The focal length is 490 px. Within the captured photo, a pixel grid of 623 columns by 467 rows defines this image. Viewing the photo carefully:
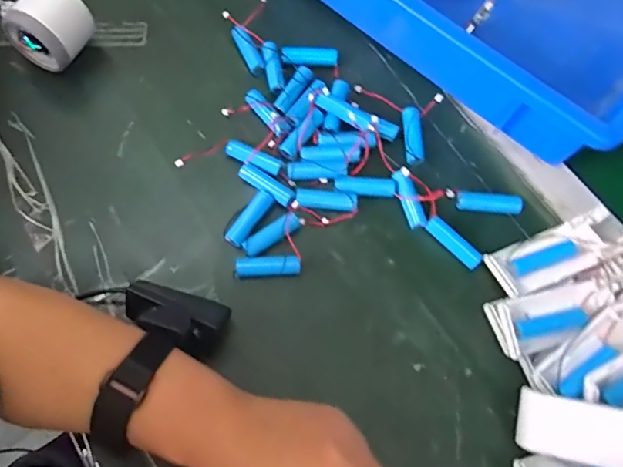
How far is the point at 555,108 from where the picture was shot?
381mm

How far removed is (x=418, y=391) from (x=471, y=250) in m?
0.117

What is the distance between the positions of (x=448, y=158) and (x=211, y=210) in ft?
0.691

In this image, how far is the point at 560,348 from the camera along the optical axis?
359 millimetres

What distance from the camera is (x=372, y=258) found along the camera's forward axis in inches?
15.74

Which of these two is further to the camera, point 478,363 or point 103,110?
point 103,110

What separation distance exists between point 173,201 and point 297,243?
10.8cm

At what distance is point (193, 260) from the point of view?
0.379 m

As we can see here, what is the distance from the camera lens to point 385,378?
366 mm

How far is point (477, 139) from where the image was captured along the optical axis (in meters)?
0.441

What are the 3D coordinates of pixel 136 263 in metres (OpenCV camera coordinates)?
(-0.138, 0.023, 0.373)

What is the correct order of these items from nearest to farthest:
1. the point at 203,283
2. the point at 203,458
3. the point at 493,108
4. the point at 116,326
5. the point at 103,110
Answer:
1. the point at 203,458
2. the point at 116,326
3. the point at 203,283
4. the point at 103,110
5. the point at 493,108

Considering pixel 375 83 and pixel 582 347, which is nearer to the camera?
pixel 582 347

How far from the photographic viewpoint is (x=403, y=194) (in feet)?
1.337

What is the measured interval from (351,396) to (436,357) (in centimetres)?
7.0

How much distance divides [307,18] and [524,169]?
9.66 inches

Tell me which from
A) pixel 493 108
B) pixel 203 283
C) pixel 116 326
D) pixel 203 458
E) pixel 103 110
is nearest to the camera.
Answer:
pixel 203 458

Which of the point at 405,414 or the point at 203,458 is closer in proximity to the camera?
the point at 203,458

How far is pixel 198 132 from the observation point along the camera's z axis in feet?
1.390

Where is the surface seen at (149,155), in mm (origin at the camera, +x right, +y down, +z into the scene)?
(-139, -67, 409)

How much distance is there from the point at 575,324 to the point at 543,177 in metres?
0.139

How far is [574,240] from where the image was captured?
39.8 centimetres

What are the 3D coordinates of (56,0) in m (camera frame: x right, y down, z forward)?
(-0.216, -0.198, 0.397)
